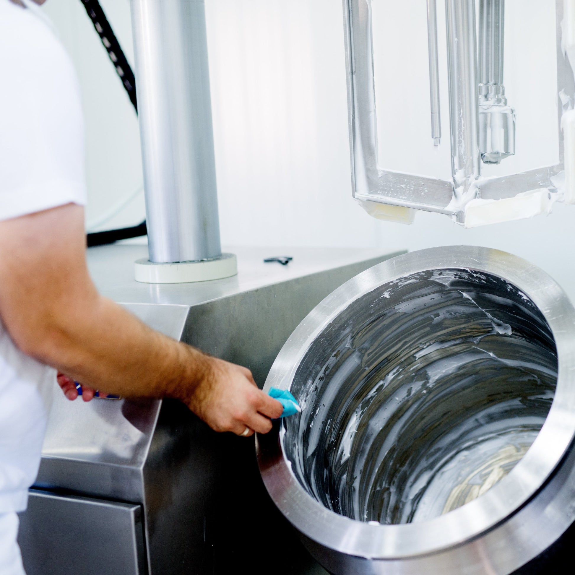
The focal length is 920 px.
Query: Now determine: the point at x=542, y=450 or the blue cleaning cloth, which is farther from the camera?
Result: The blue cleaning cloth is further away.
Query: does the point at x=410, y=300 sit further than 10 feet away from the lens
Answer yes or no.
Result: No.
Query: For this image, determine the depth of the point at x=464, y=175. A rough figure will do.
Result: About 5 feet from the camera.
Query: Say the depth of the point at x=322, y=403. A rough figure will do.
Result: 5 feet from the camera.
